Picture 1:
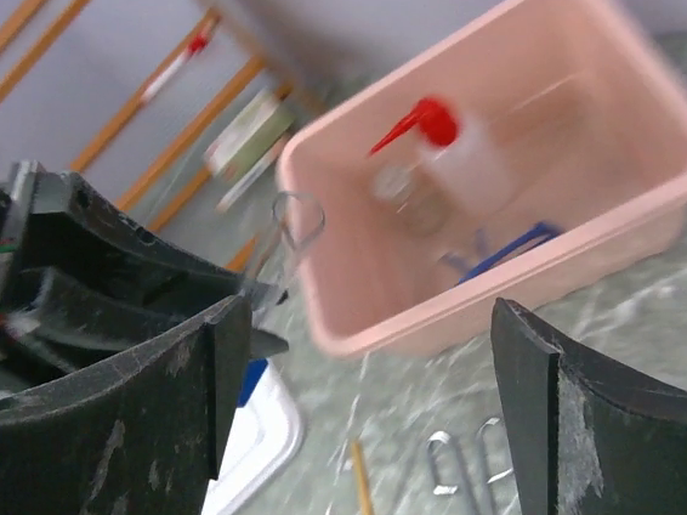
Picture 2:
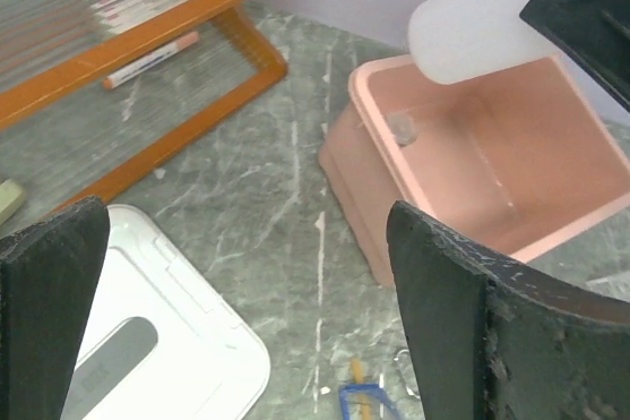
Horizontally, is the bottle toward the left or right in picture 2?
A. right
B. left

A.

